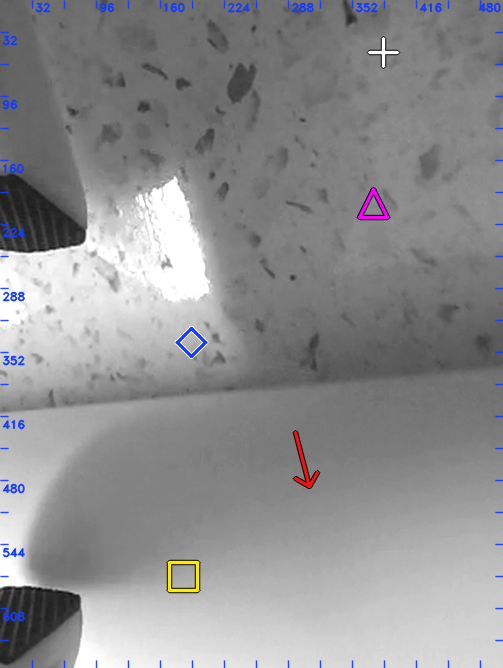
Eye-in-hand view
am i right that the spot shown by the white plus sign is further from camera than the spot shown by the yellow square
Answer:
nope
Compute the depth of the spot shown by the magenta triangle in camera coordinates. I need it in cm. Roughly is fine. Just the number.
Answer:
9
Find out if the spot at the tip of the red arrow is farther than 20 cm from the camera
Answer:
nope
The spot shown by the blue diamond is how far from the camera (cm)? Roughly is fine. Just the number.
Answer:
11
